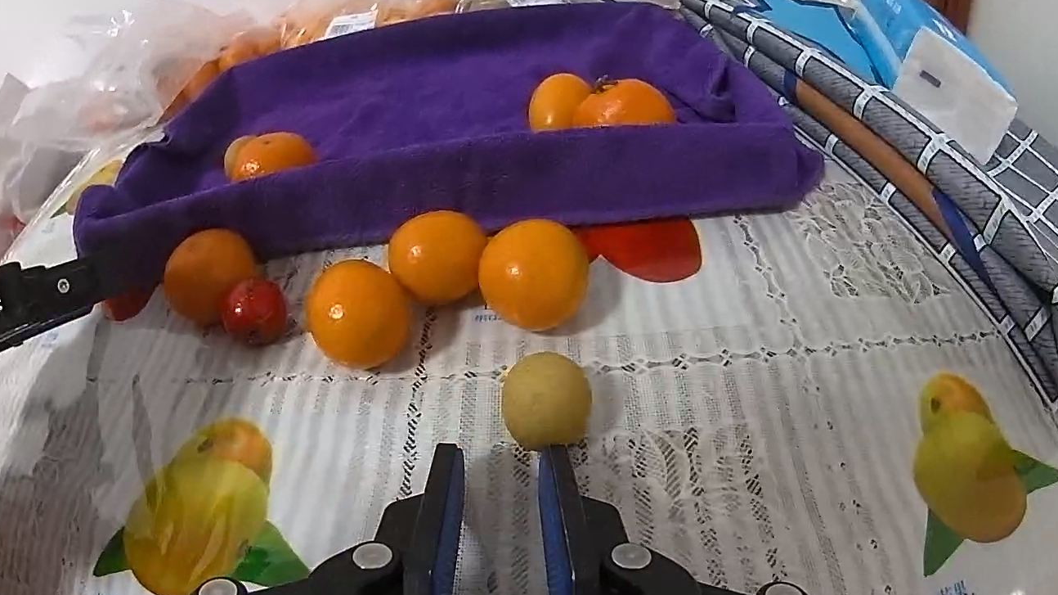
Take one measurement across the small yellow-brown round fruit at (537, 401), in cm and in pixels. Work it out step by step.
Real size: about 2.3 cm
Endpoints: (501, 401), (591, 401)
Size in pixels = 591 - 501 = 90 px
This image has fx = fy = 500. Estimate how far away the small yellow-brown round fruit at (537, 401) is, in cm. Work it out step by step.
Depth = focal length * real size / size in pixels = 500 * 2.3 / 90 = 12.8 cm
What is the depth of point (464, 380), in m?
0.152
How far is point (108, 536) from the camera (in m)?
0.119
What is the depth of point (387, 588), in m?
0.072
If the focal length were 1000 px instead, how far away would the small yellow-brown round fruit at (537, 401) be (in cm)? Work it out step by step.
Depth = focal length * real size / size in pixels = 1000 * 2.3 / 90 = 25.6 cm
